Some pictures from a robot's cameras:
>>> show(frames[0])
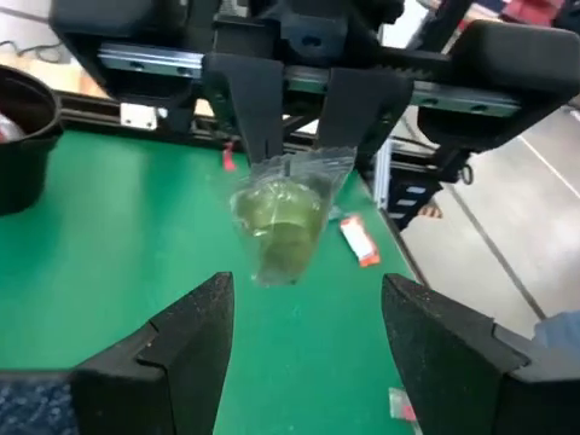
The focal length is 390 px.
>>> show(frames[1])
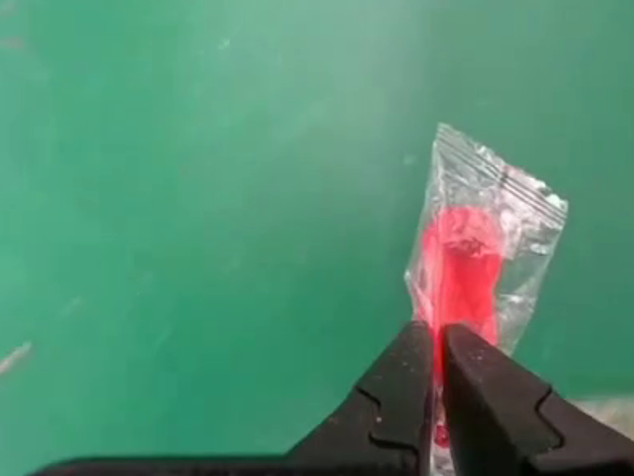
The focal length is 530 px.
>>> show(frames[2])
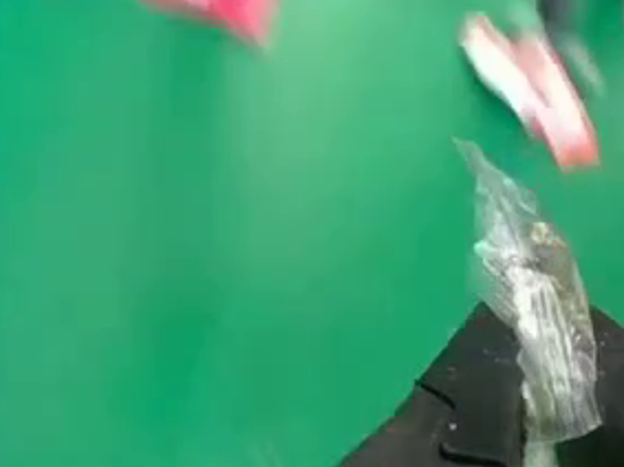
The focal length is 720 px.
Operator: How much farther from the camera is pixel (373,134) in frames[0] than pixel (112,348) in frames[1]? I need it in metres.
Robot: 0.023 metres
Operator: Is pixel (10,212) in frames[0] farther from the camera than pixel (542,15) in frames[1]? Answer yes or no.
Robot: Yes
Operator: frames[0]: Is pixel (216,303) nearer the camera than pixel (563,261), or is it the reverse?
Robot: Pixel (216,303)
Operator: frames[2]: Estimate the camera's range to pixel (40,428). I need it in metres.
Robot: Approximately 0.314 metres
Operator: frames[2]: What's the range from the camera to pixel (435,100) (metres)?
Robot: Approximately 0.461 metres
